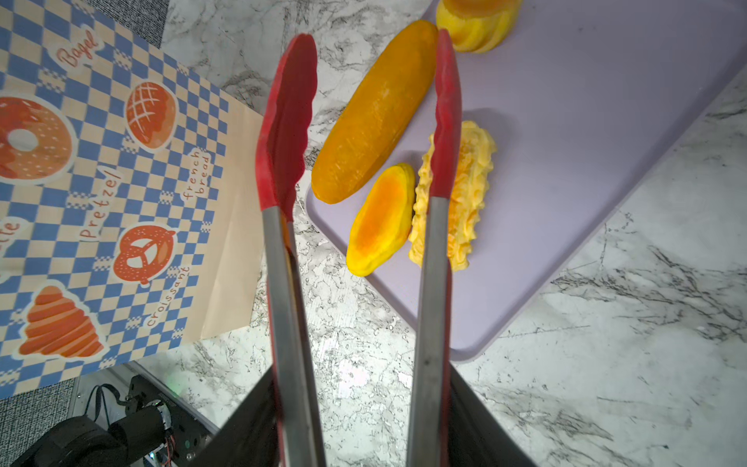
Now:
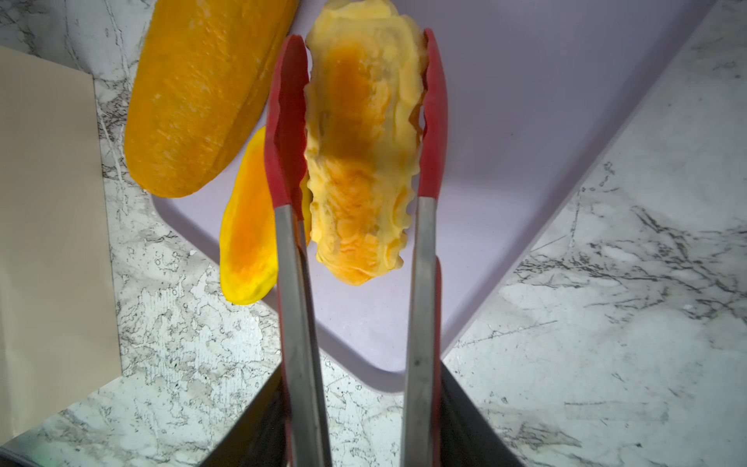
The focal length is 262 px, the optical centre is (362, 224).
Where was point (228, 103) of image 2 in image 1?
[373, 153]
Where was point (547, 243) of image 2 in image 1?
[582, 265]
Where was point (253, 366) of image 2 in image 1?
[347, 331]
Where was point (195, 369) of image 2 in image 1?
hidden
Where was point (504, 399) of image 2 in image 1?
[545, 386]
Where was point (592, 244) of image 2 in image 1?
[617, 270]
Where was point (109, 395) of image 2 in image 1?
[235, 340]
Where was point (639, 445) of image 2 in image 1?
[666, 447]
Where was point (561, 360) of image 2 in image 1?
[593, 359]
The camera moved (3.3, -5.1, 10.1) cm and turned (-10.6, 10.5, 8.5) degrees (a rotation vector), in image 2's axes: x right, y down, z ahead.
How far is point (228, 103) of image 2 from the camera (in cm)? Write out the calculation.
In image 1: (373, 153)
Lens distortion: small
With the camera's turn undone = (373, 153) rotated by (10.6, -10.5, -8.5) degrees = (308, 99)
Parallax in x = 308 − 228 = 80 px
Pixels from centre = 308 − 362 = -54 px
Depth = (focal length × move right − pixels from centre × move ahead) / parallax = (262 × 3.3 − (-54) × 10.1) / 80 = (864.6 − (-545.4)) / 80 = 1410 / 80 = 17.6 cm
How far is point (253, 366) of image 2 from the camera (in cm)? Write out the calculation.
In image 1: (347, 331)
Lens distortion: small, but non-square pixels can throw off triangulation
Depth ≈ 23.6 cm
